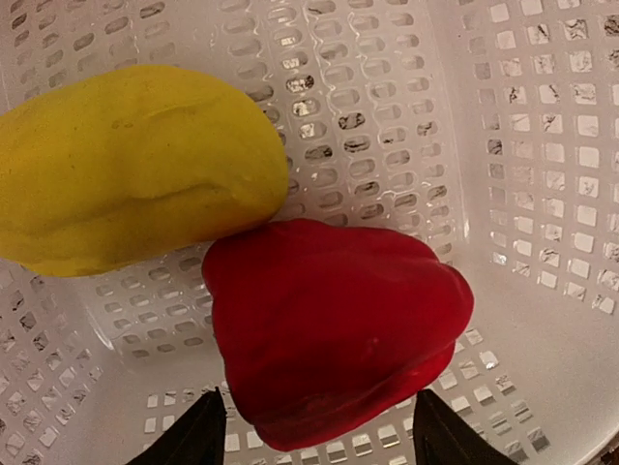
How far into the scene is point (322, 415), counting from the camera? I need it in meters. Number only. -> 0.081
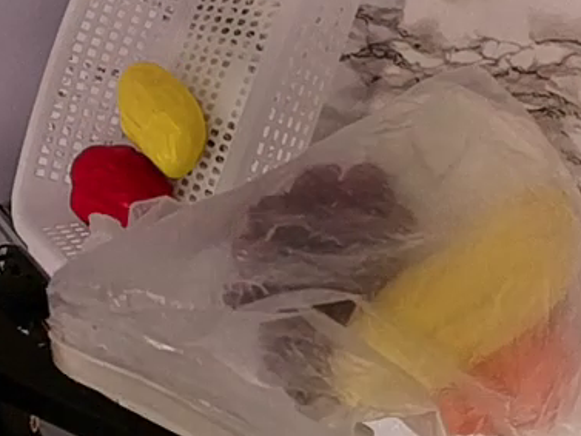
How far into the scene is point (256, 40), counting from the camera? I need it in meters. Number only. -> 0.411
